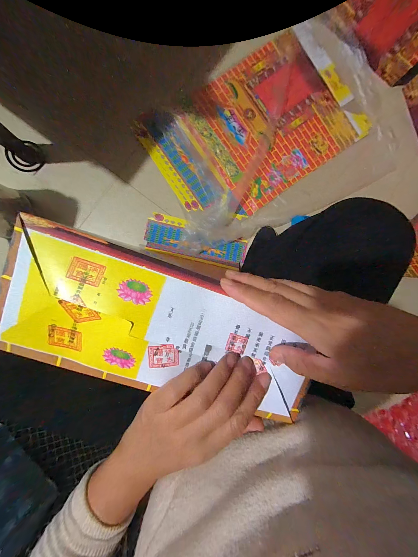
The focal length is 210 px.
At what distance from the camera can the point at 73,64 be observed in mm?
566

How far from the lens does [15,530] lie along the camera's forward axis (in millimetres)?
324

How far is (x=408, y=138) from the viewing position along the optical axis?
0.74m

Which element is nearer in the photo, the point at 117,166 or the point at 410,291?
the point at 117,166

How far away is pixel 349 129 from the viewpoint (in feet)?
2.46

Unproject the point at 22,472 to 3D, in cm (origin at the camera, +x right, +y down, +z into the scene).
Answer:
(-34.5, 35.9, 38.9)

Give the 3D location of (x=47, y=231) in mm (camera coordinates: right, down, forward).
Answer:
(-141, -41, 183)

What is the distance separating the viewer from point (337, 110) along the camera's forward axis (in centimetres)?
75.1

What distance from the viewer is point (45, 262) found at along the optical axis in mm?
181

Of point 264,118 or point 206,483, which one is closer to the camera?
point 206,483

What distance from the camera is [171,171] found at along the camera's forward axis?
707 millimetres

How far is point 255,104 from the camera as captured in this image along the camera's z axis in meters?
0.72

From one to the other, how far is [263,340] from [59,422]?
57.0 cm

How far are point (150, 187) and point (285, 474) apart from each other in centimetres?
75.8

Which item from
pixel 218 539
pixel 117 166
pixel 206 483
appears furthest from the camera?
pixel 117 166

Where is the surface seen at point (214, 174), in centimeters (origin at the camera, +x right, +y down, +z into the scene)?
(1.9, -35.4, 71.4)

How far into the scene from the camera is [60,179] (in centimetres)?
62.7

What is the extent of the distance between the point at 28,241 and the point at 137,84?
725 mm

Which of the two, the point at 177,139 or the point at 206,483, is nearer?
the point at 206,483

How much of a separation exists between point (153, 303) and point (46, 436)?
52.9 centimetres

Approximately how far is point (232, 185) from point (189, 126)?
9.42 inches

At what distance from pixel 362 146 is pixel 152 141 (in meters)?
0.73

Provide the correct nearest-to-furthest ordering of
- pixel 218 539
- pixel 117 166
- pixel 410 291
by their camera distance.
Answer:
pixel 218 539
pixel 117 166
pixel 410 291
